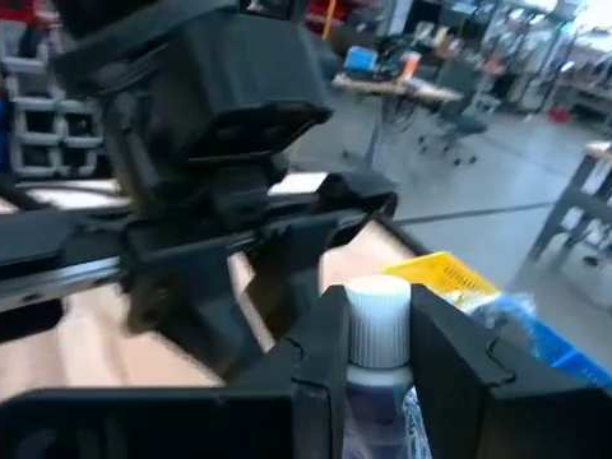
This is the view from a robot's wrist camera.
How far is the point at (584, 203) located from the point at (408, 195), in meters?
1.19 m
How far is the point at (606, 242) located from the point at (259, 172), in meters?
3.43 m
How far is the point at (284, 160) located from the point at (607, 82), in meters?
6.08 m
